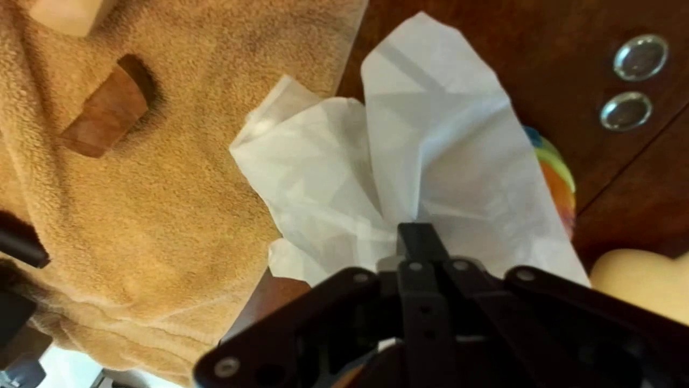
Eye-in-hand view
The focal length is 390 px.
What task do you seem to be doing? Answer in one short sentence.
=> I seem to be picking up or moving a thin white sheet, though the exact goal isn't clear from one photo.
Looking at this photo, what's the depth of the cloth at (452, 129)?
=> 163 millimeters.
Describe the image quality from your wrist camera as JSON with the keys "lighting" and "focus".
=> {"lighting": "uneven, with bright areas and dark shadows", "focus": "slightly soft"}
How far does the surface at (185, 81) lie from the point of view of this shot?
=> 209 millimeters.
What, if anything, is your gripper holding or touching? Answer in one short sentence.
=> The gripper appears to be pinching a crumpled white sheet that looks like a napkin or tissue.
